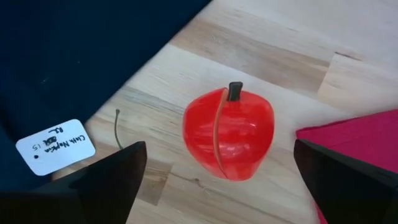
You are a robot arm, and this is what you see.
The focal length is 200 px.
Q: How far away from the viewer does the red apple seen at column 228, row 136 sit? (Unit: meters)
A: 0.11 metres
